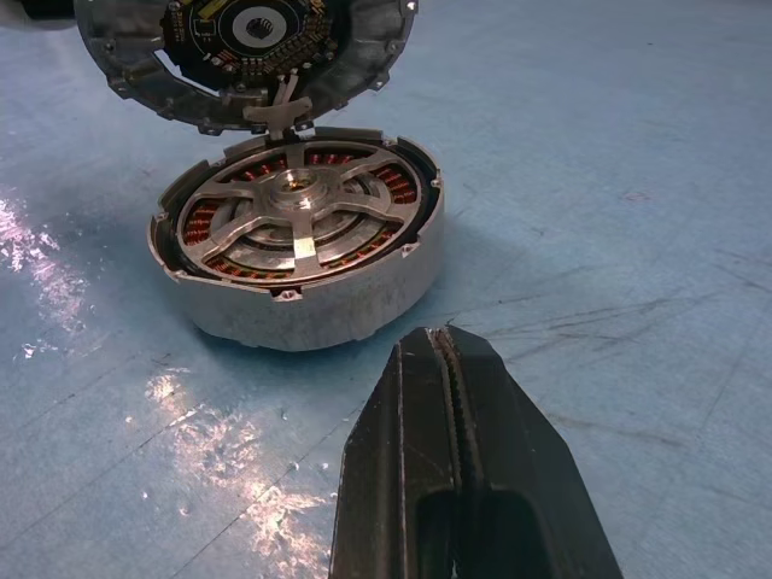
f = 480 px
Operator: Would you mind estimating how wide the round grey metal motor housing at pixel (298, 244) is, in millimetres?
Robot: 85 millimetres
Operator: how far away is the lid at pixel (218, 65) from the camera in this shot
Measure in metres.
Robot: 0.164 metres
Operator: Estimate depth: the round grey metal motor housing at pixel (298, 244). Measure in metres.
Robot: 0.144 metres
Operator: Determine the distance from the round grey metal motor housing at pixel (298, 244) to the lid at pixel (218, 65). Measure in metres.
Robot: 0.074 metres
